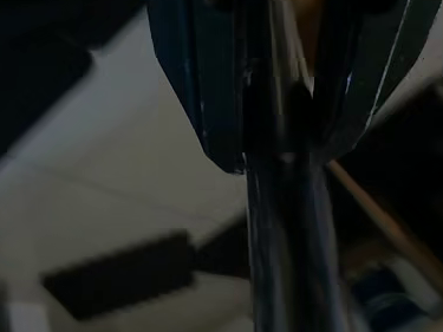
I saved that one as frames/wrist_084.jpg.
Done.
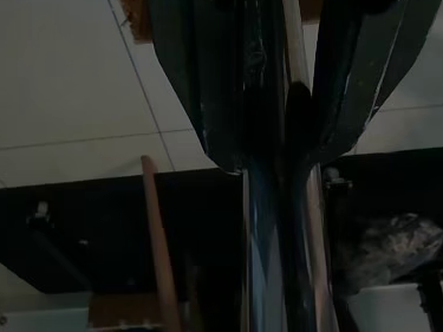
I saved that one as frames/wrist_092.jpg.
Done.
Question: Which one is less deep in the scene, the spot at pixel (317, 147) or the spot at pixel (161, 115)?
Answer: the spot at pixel (317, 147)

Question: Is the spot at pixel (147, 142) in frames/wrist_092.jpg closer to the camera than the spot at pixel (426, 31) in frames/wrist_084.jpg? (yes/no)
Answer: no

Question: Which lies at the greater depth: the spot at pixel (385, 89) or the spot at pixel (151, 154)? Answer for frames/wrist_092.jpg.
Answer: the spot at pixel (151, 154)

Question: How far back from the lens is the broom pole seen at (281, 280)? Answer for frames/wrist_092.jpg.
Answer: approx. 0.087 meters

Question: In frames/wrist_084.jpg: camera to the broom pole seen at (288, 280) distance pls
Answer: approx. 0.078 meters

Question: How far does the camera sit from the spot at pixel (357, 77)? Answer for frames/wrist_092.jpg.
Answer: approx. 0.074 meters

